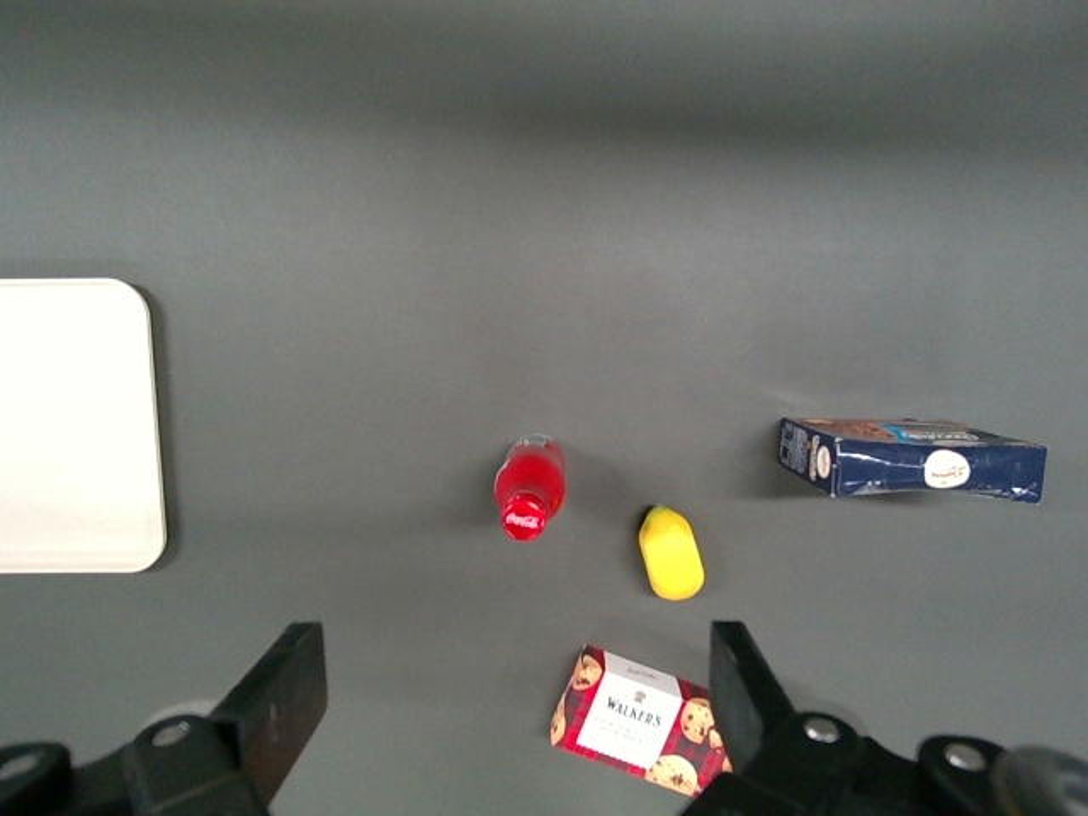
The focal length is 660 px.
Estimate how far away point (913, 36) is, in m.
0.55
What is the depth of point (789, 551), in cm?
59.6
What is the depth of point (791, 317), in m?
0.57
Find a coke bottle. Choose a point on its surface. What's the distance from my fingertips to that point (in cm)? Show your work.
Where the fingertips would meet: at (511, 633), depth: about 15.5 cm
Coke bottle: at (531, 483), depth: about 44.5 cm
Ahead = object depth - fingertip depth = 44.5 - 15.5 = 29.0 cm
Right of the fingertips: about -0.4 cm
Down from the fingertips: about -0.2 cm
Straight-line distance = sqrt(ahead^2 + right^2 + down^2) = sqrt(29.0^2 + (-0.4)^2 + (-0.2)^2) = 29.0 cm
